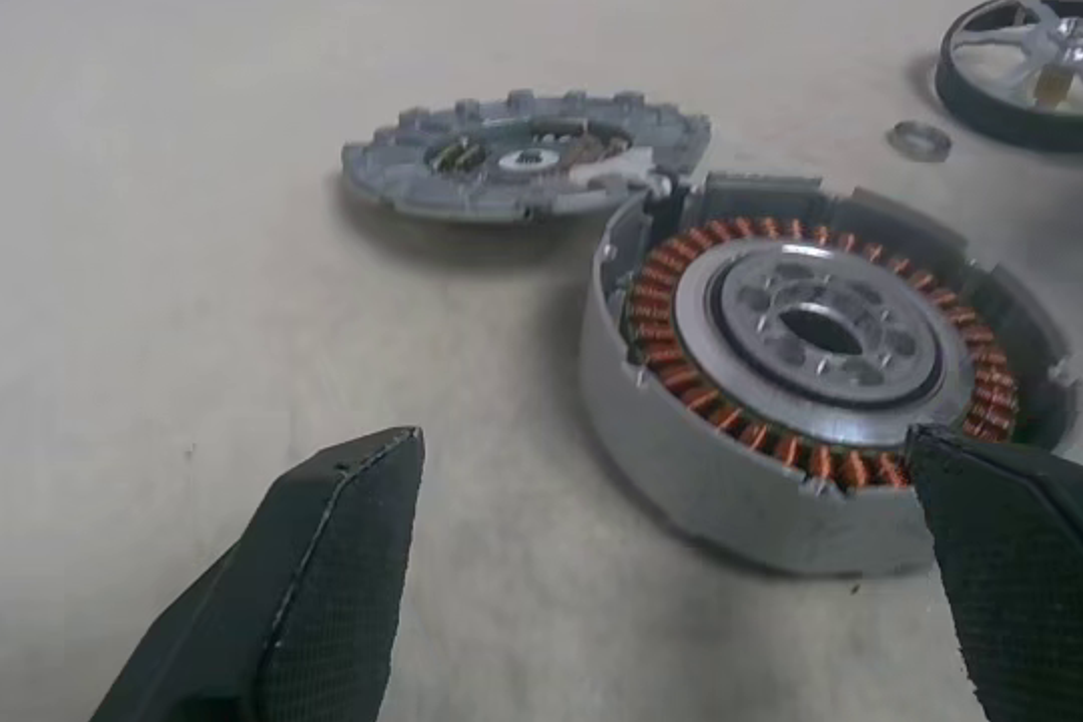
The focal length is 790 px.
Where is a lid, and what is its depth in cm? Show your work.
Position in the image: (526, 157)
Opposite edges: (343, 157), (700, 157)
Apparent size = 700 - 343 = 357 px
Real size ~ 7.5 cm
Depth = focal length * real size / apparent size = 790 * 7.5 / 357 = 16.6 cm
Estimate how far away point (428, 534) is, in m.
0.117
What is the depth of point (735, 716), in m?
0.103
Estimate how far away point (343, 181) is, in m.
0.178
